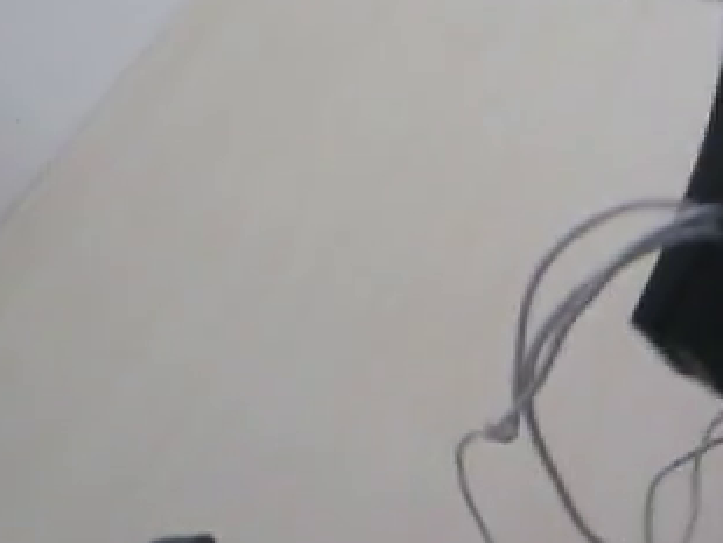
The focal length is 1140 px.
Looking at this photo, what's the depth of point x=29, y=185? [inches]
Approximately 31.4 in.
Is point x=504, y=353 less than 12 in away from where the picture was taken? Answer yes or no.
No.
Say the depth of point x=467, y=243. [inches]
Approximately 27.0 in.
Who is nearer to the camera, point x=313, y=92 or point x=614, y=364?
Point x=614, y=364.
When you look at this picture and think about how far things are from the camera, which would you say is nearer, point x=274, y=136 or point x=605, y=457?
Point x=605, y=457.
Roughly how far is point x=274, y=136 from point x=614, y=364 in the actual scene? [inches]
Approximately 11.8 in.
